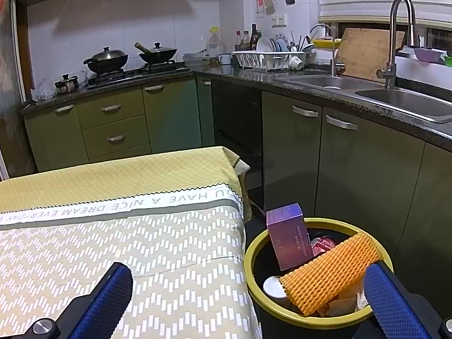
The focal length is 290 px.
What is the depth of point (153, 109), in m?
1.869
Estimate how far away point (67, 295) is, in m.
0.303
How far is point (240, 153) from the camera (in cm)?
161.5
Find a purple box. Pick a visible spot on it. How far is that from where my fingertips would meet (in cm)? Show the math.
Where the fingertips would meet: pixel (245, 266), depth ≈ 12.9 cm
Purple box: pixel (289, 237), depth ≈ 40.5 cm
Ahead = object depth - fingertip depth = 40.5 - 12.9 = 27.6 cm
Right of the fingertips ≈ 6.5 cm
Down from the fingertips ≈ 3.4 cm
Straight-line distance = sqrt(ahead^2 + right^2 + down^2) = sqrt(27.6^2 + 6.5^2 + 3.4^2) = 28.6 cm
